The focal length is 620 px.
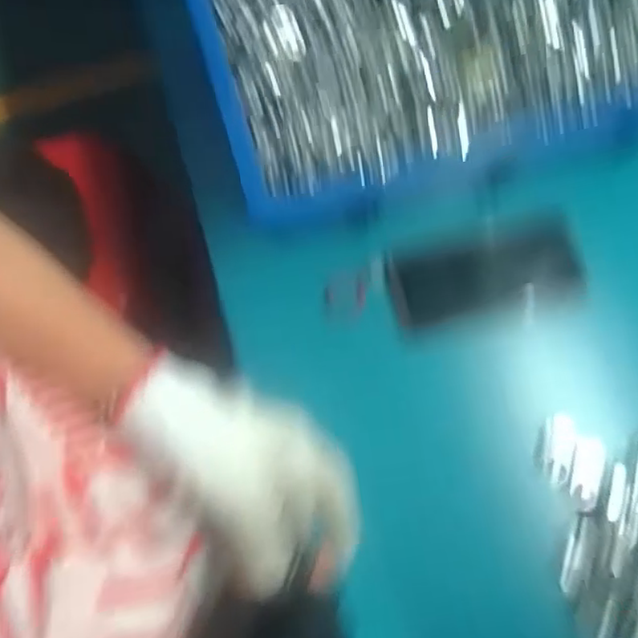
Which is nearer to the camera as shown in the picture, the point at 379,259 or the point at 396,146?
the point at 396,146

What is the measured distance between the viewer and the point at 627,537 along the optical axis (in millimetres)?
503

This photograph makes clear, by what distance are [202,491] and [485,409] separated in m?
0.54

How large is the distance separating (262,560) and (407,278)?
301 millimetres

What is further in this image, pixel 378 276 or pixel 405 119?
pixel 378 276

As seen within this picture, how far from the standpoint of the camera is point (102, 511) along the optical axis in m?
0.32

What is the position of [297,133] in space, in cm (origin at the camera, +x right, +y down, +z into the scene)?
(-1.8, -15.8, 51.0)

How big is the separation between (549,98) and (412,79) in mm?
128

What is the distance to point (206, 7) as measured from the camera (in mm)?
553

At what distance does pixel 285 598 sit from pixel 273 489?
2.29 inches

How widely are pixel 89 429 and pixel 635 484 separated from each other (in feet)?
1.38

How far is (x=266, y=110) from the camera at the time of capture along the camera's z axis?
515mm

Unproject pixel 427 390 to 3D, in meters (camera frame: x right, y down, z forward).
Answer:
(0.147, 0.092, 0.853)

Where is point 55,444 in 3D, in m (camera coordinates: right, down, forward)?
(-0.141, 0.065, 0.343)

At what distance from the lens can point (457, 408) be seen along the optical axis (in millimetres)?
835

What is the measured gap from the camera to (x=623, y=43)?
0.51 meters

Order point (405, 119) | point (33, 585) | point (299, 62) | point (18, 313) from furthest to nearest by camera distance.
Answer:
point (299, 62), point (405, 119), point (18, 313), point (33, 585)

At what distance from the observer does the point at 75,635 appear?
11.84 inches

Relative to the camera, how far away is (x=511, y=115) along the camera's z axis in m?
0.54

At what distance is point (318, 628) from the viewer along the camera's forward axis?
1.173ft

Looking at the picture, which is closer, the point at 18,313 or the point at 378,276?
the point at 18,313

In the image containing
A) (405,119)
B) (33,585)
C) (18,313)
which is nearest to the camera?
(33,585)

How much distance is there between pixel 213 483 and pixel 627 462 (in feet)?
1.15
